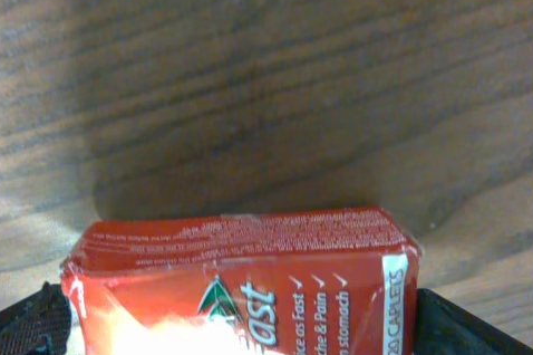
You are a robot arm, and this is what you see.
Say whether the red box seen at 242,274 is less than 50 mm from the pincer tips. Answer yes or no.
yes
